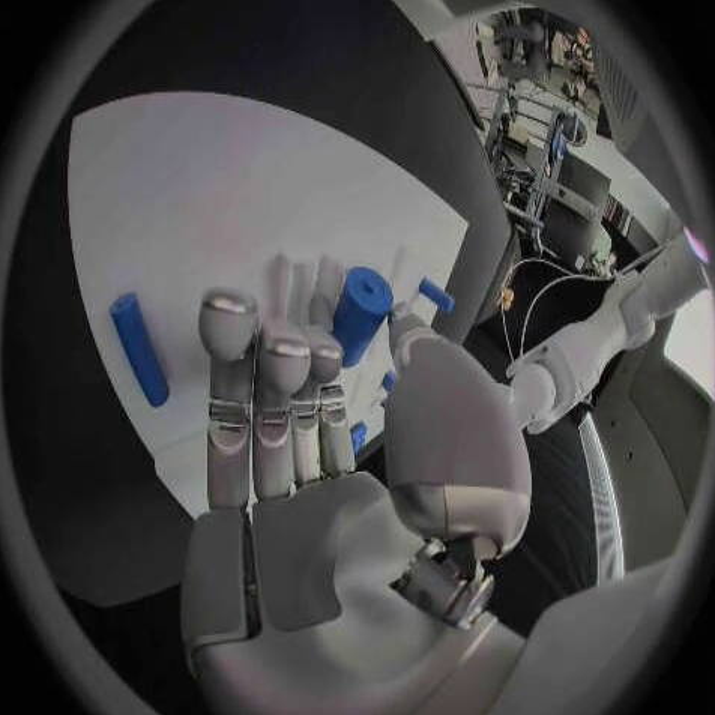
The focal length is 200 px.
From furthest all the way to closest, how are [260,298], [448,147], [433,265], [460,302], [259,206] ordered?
[460,302], [433,265], [448,147], [260,298], [259,206]

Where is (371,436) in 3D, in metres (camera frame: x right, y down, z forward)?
(0.032, 0.140, 0.435)

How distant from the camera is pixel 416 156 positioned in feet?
0.473

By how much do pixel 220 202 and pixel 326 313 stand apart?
0.309ft

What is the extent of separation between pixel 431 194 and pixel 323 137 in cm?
13.5

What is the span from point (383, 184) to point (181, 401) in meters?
0.201

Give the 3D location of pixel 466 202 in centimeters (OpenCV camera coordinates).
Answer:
(15.8, -18.0, 23.4)

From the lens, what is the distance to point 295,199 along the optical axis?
102 mm

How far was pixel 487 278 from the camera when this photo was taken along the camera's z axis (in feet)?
1.683

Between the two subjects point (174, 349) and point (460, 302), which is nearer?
point (174, 349)

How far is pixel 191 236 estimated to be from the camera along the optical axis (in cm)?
7.4

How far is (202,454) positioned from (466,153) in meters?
0.393

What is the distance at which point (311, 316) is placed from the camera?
0.151 meters

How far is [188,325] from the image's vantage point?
0.306ft

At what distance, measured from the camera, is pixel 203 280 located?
0.292 feet

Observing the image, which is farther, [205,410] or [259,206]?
[205,410]

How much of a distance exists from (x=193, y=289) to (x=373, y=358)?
201mm

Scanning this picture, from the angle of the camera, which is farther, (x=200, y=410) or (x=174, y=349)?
(x=200, y=410)

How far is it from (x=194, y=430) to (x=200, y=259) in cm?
10.9

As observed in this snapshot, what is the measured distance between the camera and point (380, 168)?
12.7cm

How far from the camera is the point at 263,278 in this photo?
0.378ft

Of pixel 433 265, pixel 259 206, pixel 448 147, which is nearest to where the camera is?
pixel 259 206

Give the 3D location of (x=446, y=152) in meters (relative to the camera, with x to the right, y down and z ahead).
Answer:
(0.097, -0.178, 0.163)
